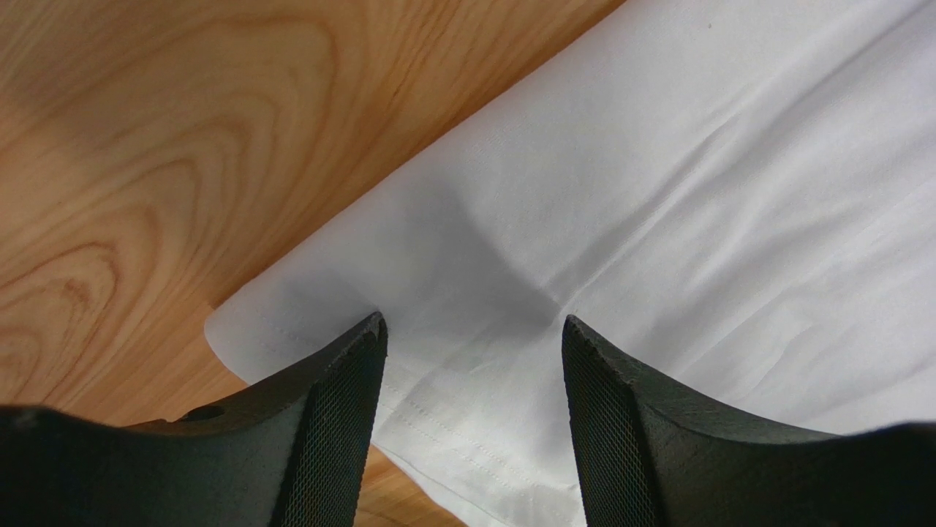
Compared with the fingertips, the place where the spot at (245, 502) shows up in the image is lower.
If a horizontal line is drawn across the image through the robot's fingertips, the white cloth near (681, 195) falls above it.
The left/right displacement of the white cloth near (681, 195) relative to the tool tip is 6.3 cm to the right.
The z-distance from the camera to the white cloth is 14.2 cm.
